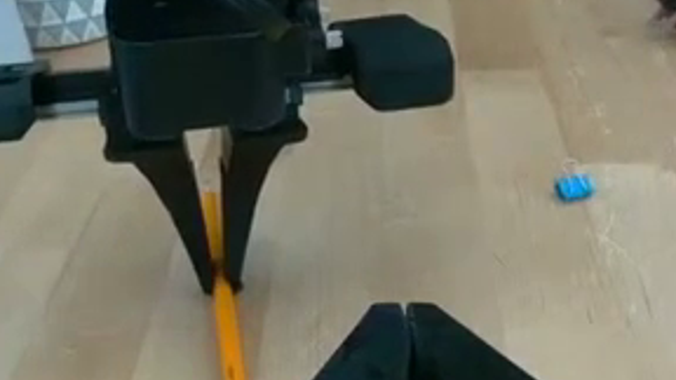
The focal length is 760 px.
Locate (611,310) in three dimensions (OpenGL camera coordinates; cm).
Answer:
(10.8, -4.8, -30.5)

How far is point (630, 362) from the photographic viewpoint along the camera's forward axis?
0.929ft

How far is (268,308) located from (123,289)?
0.217 feet

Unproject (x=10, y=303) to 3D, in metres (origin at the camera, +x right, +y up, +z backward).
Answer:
(-0.142, -0.049, -0.322)

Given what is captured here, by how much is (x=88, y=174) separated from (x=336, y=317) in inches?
6.73

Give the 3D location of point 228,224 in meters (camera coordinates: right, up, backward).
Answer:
(-0.045, -0.014, -0.307)

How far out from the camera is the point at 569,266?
1.073 ft

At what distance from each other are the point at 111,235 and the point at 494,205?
182mm

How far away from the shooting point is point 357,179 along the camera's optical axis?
0.384 m

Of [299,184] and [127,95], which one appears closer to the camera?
[127,95]

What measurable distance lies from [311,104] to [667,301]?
0.225m

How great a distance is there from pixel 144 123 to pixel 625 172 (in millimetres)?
252

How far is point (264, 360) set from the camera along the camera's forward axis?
0.955ft

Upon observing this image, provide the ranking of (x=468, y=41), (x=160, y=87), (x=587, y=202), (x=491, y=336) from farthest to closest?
(x=468, y=41), (x=587, y=202), (x=491, y=336), (x=160, y=87)

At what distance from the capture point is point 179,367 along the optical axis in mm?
290

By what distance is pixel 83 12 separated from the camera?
1.676ft

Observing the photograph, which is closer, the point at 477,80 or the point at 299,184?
the point at 299,184

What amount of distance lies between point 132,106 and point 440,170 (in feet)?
0.664

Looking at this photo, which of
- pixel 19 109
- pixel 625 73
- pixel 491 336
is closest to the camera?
pixel 19 109

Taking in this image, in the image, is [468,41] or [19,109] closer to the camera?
[19,109]

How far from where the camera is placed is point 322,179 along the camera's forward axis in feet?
1.263

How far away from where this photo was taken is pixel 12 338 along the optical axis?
30.5 centimetres

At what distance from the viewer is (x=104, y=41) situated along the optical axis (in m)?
0.530
